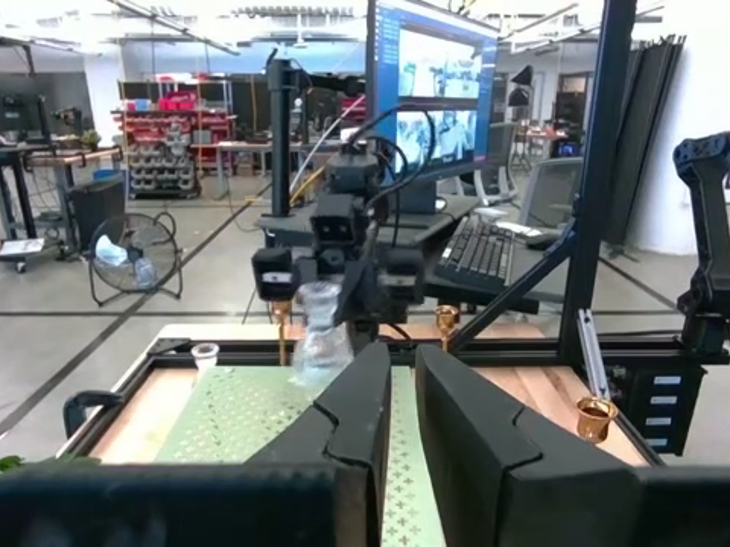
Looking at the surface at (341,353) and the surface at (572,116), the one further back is the surface at (572,116).
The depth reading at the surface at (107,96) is 4.35 m.
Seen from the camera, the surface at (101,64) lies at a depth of 4.27 m.
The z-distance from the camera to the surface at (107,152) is 3.45 m.
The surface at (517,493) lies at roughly 0.06 m from the camera.
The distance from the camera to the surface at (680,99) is 2.74 m.
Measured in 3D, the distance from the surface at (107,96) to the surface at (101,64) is 0.26 m.
